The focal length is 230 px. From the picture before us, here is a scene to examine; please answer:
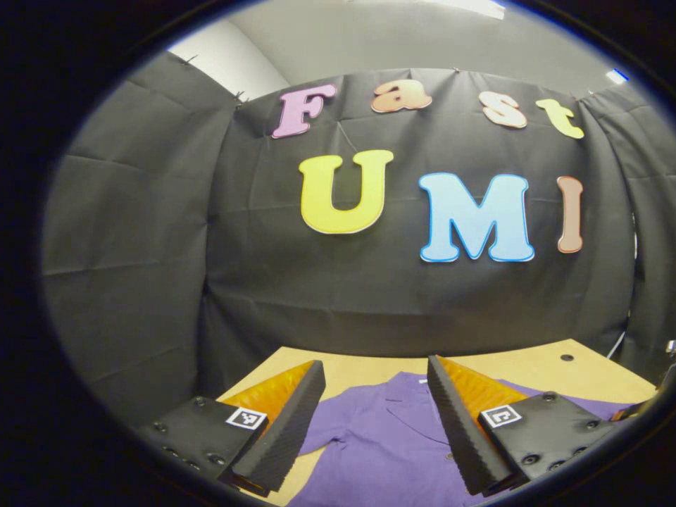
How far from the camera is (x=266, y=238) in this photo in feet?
2.784

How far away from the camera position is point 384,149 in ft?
2.360

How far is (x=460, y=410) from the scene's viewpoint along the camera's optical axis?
0.203 feet

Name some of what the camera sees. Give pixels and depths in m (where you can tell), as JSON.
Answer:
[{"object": "purple collared garment", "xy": [383, 443]}, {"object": "light wooden table", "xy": [531, 370], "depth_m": 0.403}]

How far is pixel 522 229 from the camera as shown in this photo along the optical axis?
1.744ft

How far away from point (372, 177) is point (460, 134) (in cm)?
37.8

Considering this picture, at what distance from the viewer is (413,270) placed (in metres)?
0.673

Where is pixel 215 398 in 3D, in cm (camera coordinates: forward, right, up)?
(84.8, -72.8, -87.1)

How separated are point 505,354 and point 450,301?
0.328 m

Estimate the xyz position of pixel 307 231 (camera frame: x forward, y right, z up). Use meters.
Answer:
(0.789, -0.110, 0.089)

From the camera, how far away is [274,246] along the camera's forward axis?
835mm

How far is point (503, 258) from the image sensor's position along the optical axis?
0.564 metres

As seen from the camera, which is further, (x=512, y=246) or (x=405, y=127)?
(x=405, y=127)

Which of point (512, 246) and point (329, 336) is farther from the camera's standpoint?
point (329, 336)

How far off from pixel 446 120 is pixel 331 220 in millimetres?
614

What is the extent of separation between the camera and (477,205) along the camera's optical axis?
60.1cm

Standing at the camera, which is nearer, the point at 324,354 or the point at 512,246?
the point at 512,246

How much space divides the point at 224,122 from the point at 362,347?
4.909 feet
